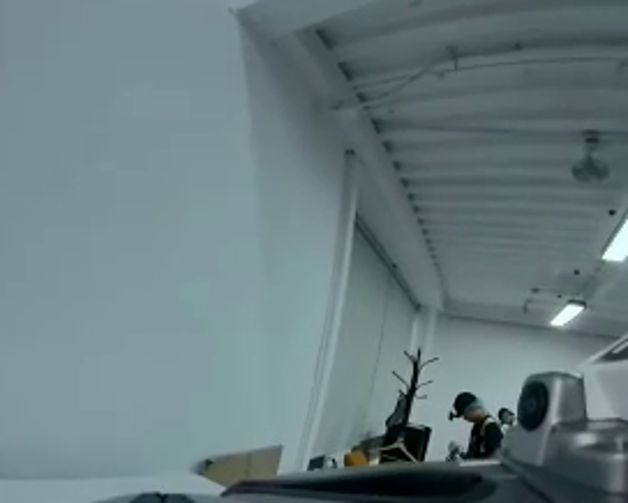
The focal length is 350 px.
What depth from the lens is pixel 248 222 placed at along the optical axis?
1258 millimetres

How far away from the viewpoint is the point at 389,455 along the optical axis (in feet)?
8.345

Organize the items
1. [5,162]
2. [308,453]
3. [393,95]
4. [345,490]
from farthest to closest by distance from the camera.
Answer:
[393,95]
[308,453]
[5,162]
[345,490]

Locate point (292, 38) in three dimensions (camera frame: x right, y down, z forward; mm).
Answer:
(-33, -900, 1458)

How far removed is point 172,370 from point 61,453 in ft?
1.305

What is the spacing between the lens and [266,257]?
136.9 centimetres

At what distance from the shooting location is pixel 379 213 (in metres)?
2.854

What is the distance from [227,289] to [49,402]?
68.2cm

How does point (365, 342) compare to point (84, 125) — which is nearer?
point (84, 125)

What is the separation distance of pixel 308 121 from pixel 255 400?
1.308 metres

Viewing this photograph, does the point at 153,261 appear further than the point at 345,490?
Yes

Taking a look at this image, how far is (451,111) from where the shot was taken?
6.896 ft

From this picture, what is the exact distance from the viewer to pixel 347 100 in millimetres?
1901

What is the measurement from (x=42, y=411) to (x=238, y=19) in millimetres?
1504

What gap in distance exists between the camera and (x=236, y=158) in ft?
3.976

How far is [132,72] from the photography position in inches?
32.22

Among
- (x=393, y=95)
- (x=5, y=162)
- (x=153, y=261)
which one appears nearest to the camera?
(x=5, y=162)

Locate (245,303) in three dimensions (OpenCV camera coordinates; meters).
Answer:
(-0.235, 0.184, 1.237)

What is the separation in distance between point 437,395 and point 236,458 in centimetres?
400.5

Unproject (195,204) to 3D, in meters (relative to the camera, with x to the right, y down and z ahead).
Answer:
(-0.341, -0.150, 1.011)

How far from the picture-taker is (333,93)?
1.767 metres

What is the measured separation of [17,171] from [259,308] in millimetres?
963

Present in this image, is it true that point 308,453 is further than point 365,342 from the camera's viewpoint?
No
